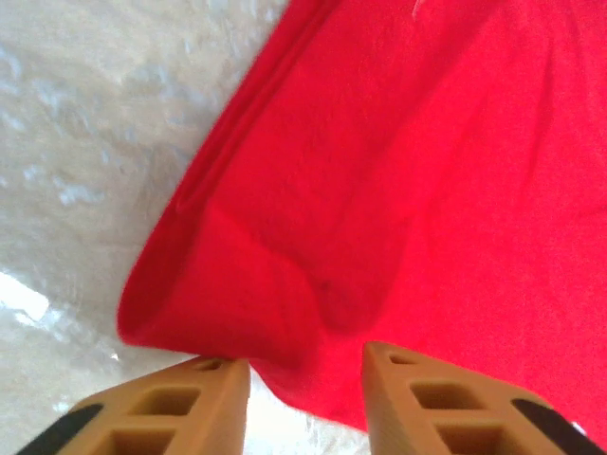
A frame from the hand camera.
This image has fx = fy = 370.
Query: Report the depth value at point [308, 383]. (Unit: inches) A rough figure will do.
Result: Point [308, 383] sits about 4 in away.
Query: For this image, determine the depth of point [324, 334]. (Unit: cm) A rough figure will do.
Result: 11 cm or so.
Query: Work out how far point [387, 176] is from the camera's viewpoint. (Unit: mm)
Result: Close to 111 mm.
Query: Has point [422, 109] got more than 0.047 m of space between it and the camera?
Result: Yes
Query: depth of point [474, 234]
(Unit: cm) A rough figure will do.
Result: Looks like 13 cm.
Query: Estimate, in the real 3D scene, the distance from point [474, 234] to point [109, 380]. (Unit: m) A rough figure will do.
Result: 0.12 m
